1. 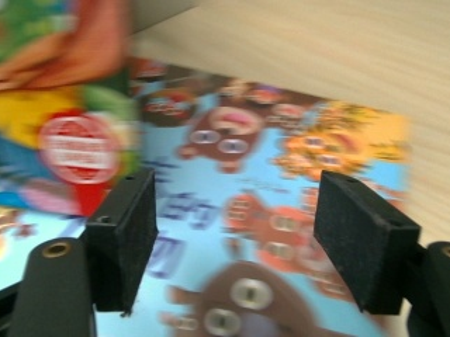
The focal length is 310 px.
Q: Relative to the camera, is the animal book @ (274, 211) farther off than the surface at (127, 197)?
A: Yes
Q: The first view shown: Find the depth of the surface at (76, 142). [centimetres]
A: About 12.8 centimetres
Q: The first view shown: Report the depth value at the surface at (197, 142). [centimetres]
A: About 17.8 centimetres
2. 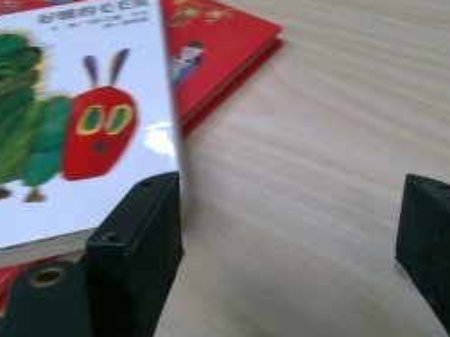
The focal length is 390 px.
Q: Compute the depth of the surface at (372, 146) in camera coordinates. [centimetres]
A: About 14.7 centimetres
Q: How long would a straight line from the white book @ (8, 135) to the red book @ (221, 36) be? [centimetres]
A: About 9.8 centimetres
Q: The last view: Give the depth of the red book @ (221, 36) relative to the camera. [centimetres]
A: About 18.1 centimetres
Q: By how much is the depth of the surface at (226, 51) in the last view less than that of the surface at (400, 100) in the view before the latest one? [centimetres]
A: 7.3 centimetres
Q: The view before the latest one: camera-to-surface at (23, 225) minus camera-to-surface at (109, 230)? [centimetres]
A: About 7.8 centimetres
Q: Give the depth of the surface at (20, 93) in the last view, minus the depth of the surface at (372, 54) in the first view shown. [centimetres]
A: -13.2 centimetres
